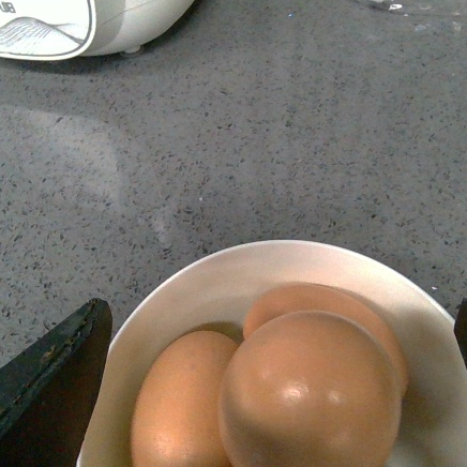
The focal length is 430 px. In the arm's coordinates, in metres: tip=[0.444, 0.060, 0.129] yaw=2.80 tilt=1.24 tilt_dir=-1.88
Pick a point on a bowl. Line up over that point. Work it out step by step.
Bowl: at (445, 432)
Where the gripper would land: (273, 311)
Error right in the picture ≈ 0.050 m
Error up in the picture ≈ -0.014 m
Picture right, in the arm's axes = (cos(yaw), sin(yaw)) = (cos(2.80), sin(2.80)) = (-0.942, 0.335)
Picture up, in the arm's axes = (-sin(yaw), cos(yaw)) = (-0.335, -0.942)
Move = error right × picture right + error up × picture up = 0.050 × (-0.942, 0.335) + (-0.014) × (-0.335, -0.942) = (-0.042, 0.030) m
Target = tip + move = (0.444, 0.060) + (-0.042, 0.030) = (0.402, 0.090) m
Distance to move = √((-0.042)² + 0.030²) = 0.052 m
Lined up already (within 0.02 m)? 0.052 ≥ 0.02, so no
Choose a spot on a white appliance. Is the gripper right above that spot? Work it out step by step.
White appliance: at (14, 5)
Where the gripper would land: (273, 311)
Error right in the picture ≈ -0.140 m
Error up in the picture ≈ 0.196 m
Picture right, in the arm's axes = (cos(yaw), sin(yaw)) = (cos(2.80), sin(2.80)) = (-0.942, 0.335)
Picture up, in the arm's axes = (-sin(yaw), cos(yaw)) = (-0.335, -0.942)
Move = error right × picture right + error up × picture up = -0.140 × (-0.942, 0.335) + 0.196 × (-0.335, -0.942) = (0.066, -0.232) m
Target = tip + move = (0.444, 0.060) + (0.066, -0.232) = (0.510, -0.172) m
Distance to move = √(0.066² + (-0.232)²) = 0.241 m
Lined up (within 0.02 m)? 0.241 ≥ 0.02, so no
